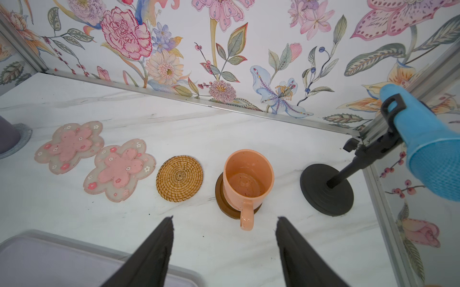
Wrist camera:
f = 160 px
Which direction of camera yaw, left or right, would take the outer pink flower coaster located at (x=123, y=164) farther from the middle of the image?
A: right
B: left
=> A
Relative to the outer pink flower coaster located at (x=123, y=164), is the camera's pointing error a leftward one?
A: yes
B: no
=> B
